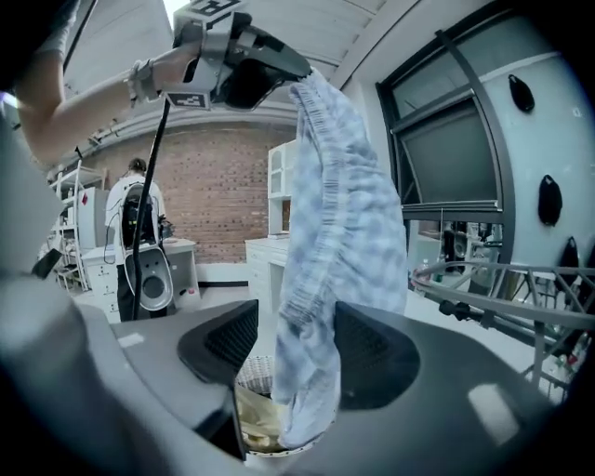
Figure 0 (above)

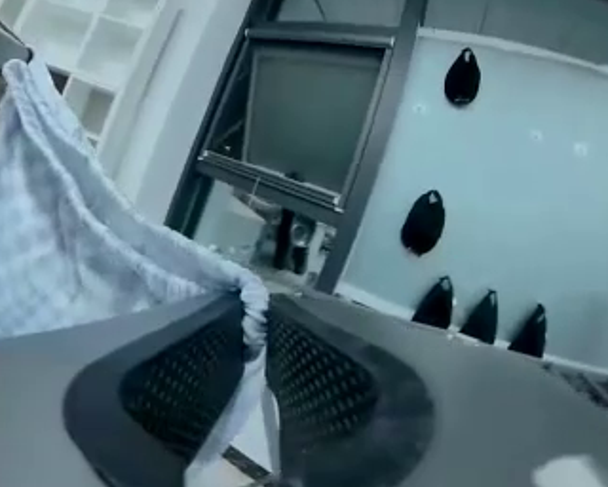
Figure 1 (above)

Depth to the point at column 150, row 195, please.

That's 1.32 m.

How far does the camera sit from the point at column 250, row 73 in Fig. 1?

Maybe 1.44 m.

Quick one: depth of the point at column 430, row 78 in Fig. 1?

Looks like 1.10 m.

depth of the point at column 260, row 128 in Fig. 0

Somewhere near 1.84 m.

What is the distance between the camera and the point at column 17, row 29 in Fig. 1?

Estimated at 0.72 m.

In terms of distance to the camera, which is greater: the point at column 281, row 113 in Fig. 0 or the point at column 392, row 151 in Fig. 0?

The point at column 281, row 113 in Fig. 0 is deeper.

